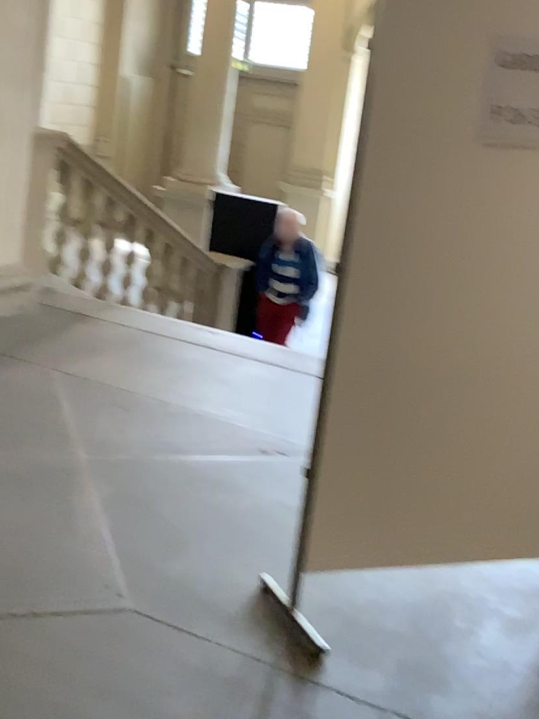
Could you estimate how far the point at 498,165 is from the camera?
115 inches

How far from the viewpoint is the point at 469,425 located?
313cm

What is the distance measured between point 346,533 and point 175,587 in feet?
1.79

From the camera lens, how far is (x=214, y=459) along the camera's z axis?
14.1 feet

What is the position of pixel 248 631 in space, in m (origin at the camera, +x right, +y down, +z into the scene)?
(-0.06, 0.76, 3.00)

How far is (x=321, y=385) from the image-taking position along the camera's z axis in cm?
292

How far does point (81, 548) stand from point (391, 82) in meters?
1.73

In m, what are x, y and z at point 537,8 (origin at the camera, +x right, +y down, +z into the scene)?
(0.74, -0.97, 2.81)

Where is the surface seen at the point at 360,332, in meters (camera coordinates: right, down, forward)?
(0.26, -0.08, 2.91)

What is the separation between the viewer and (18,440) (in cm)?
422

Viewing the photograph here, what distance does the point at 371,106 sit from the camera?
9.08ft

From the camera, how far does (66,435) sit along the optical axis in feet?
14.3

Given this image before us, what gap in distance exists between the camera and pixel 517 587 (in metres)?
3.45

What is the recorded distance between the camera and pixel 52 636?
2.86 meters
